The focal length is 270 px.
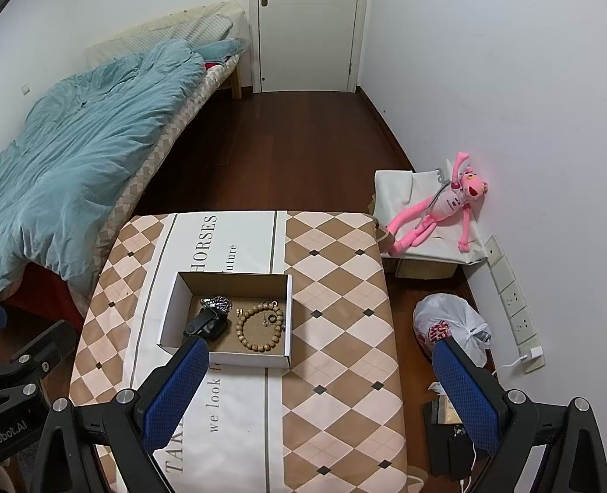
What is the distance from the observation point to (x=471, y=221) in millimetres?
797

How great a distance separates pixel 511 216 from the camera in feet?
2.02

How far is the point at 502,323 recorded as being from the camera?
25.43 inches

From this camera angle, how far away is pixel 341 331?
39.9 centimetres

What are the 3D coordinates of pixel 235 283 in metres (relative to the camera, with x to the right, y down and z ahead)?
(-0.104, 0.055, 0.401)

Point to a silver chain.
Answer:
[218,302]

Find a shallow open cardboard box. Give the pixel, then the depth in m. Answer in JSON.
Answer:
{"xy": [171, 310], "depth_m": 0.352}

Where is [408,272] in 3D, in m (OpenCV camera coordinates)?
(0.357, 0.086, 0.868)

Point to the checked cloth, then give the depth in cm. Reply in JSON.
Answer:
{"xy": [340, 297], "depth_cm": 43.7}

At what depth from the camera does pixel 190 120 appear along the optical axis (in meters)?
1.04

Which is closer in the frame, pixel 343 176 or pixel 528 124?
pixel 528 124

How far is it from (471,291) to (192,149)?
5.628ft

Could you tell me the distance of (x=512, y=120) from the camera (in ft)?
1.77

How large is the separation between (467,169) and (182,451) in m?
1.02

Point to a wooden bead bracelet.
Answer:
(259, 326)

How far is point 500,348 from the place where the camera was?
0.65 m

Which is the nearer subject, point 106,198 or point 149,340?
point 149,340

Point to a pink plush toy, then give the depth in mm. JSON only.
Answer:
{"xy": [440, 209], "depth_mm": 836}

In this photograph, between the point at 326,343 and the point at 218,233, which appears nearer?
the point at 326,343

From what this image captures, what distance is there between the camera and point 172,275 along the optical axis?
46.0 centimetres

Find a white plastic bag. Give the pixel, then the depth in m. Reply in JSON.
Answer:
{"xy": [449, 327], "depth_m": 0.667}

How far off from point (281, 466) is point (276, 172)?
1.32m

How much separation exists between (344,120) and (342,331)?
1.79 meters
